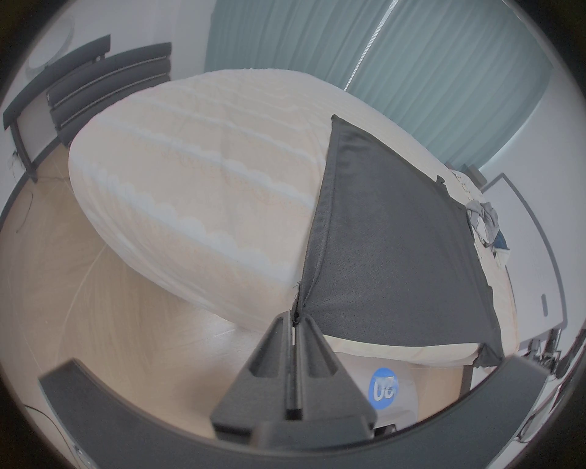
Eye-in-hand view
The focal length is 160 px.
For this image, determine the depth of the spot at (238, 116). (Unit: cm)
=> Approximately 20.7 cm
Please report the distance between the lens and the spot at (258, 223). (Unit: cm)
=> Approximately 13.1 cm
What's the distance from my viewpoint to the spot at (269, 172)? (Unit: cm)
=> Approximately 16.0 cm
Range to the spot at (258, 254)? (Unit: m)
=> Approximately 0.123 m
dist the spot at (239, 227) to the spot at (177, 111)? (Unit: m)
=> Approximately 0.227 m
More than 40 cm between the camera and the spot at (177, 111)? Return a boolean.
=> False
